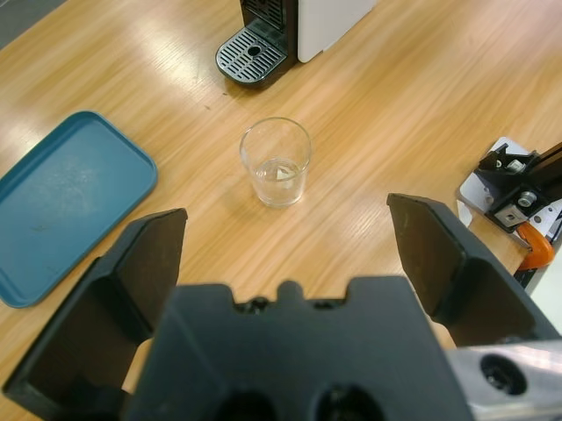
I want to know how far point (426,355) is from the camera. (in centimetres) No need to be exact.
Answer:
Around 4 cm.
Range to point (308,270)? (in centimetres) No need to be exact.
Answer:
Around 31 cm.
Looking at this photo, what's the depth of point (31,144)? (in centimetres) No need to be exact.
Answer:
Around 36 cm.
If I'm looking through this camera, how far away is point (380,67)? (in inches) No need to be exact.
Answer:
Around 15 in.
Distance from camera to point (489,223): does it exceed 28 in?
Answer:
No.
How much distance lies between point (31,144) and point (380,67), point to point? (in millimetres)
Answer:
Around 514 mm.
